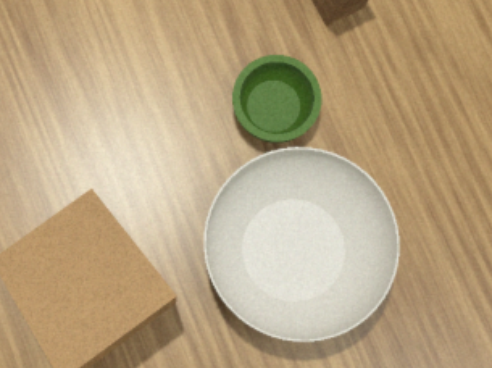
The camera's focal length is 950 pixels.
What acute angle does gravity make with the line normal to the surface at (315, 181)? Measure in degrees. 47°.
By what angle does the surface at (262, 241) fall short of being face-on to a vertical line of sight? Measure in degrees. 0°.
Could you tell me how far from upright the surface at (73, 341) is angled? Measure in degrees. 51°.
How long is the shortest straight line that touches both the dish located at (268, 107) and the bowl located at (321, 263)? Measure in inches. 0.5 inches.
